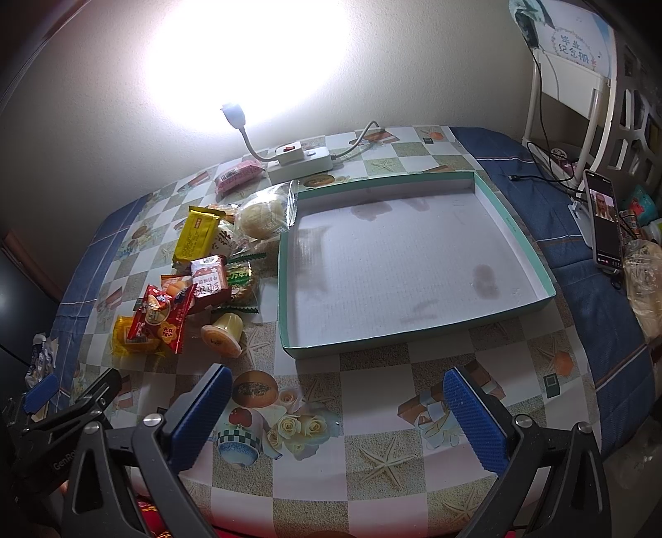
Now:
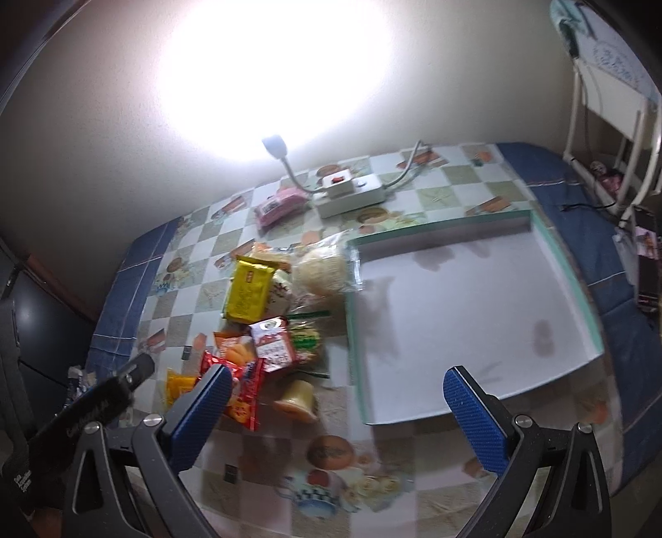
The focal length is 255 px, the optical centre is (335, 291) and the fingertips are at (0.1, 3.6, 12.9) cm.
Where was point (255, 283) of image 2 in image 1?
[202, 228]
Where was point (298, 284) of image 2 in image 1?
[239, 230]
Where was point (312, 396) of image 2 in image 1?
[240, 330]
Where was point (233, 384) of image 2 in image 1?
[165, 307]
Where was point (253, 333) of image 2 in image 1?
[192, 268]
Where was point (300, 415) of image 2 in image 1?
[226, 346]
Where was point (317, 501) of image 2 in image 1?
[238, 444]
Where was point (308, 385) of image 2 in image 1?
[237, 318]
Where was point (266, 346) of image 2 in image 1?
[201, 277]
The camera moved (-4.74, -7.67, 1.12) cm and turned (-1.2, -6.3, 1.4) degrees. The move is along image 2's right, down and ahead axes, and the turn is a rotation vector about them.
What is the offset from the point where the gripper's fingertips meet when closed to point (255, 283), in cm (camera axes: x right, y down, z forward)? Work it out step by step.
In image 1: (202, 228)
Lens distortion: too large to triangulate
Depth by eye ≈ 30.6 cm
Right of the camera ≈ -9.9 cm
Down from the camera ≈ -1.0 cm
Offset = (right, down, depth) − fingertips = (-9.9, -1.0, 30.6) − (0.1, 3.6, 12.9) = (-10.0, -4.6, 17.7) cm
Between the fingers? no
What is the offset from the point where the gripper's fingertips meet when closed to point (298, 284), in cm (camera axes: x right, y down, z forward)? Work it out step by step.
In image 1: (239, 230)
Lens distortion: too large to triangulate
Depth by eye ≈ 30.2 cm
Right of the camera = (x − centre x) × depth ÷ focal length = (298 − 335) × 30.2 ÷ 255 = -4.4 cm
Down from the camera = (y − centre y) × depth ÷ focal length = (284 − 291) × 30.2 ÷ 255 = -0.8 cm
Offset = (right, down, depth) − fingertips = (-4.4, -0.8, 30.2) − (0.1, 3.6, 12.9) = (-4.5, -4.4, 17.3) cm
Between the fingers? no
